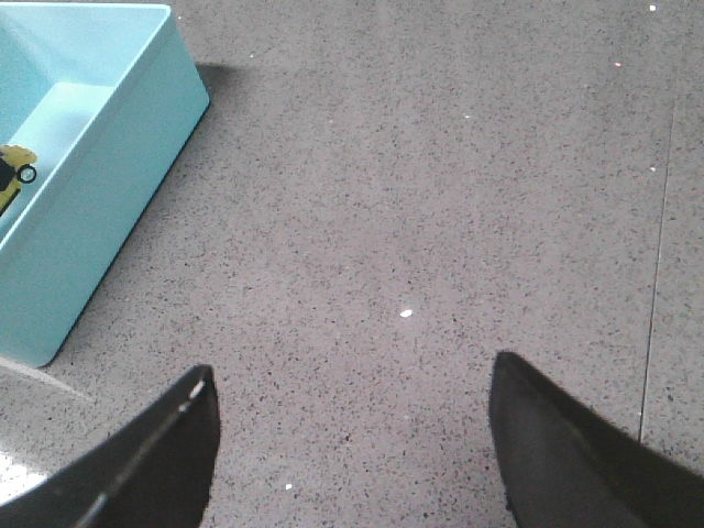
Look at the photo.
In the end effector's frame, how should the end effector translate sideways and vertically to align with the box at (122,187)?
You'd move 19.8 cm left and 4.1 cm down.
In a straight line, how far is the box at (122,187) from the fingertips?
Around 40.7 cm, I'd say.
